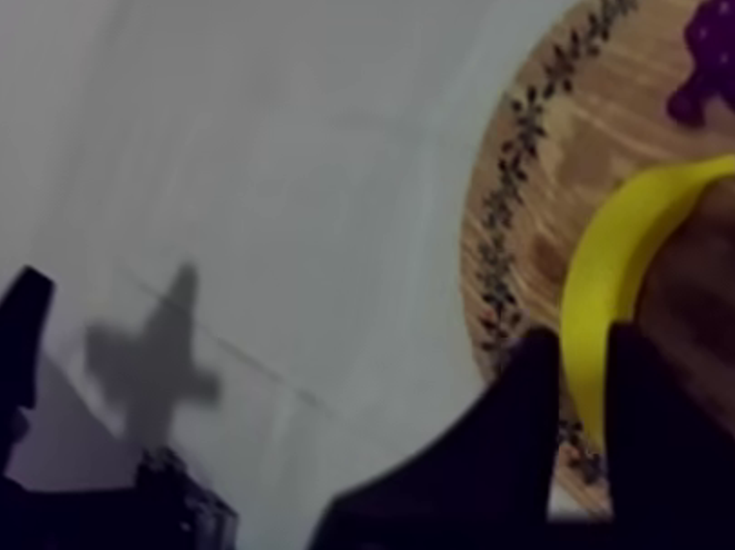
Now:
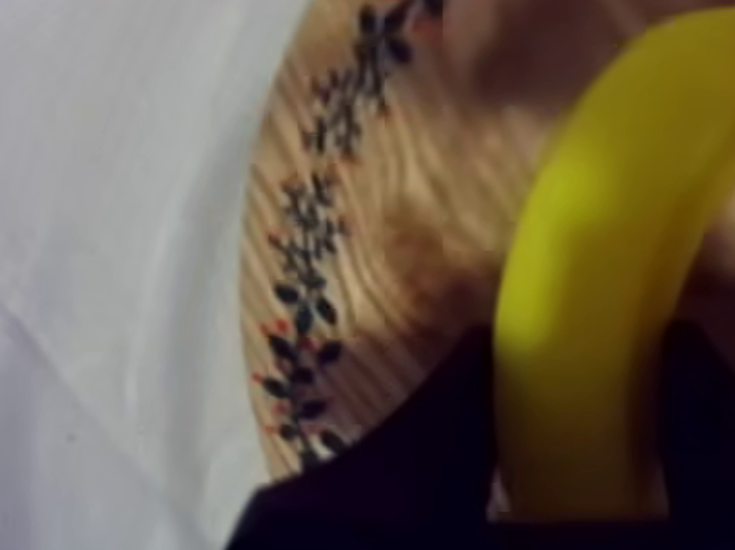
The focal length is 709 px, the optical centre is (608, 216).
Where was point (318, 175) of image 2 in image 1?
[495, 238]
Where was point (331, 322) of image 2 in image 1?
[513, 303]
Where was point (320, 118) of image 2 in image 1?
[489, 212]
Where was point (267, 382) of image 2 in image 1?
[483, 344]
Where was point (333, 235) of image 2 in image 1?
[507, 263]
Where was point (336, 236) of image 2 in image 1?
[509, 264]
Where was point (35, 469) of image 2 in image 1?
[317, 487]
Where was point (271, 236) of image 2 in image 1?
[475, 273]
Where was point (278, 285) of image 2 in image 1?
[483, 295]
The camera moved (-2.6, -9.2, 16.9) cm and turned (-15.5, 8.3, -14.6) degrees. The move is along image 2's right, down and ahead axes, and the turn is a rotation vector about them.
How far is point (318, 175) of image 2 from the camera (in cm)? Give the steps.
Same point in image 1: (495, 238)
Lens distortion: too large to triangulate
Depth by eye ~ 15.8 cm
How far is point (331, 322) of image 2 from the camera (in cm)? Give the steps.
Same point in image 1: (513, 303)
Lens distortion: too large to triangulate
Depth by eye ~ 15.9 cm
